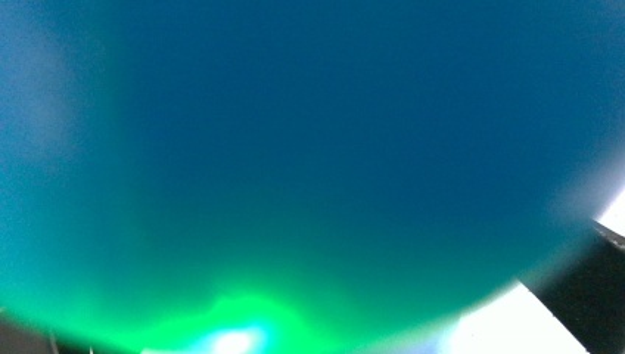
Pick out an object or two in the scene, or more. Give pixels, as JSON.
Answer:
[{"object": "bottle", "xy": [295, 148]}]

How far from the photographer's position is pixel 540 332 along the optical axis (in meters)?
0.13

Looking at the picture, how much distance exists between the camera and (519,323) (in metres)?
0.13

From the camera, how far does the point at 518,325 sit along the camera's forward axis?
5.13 inches
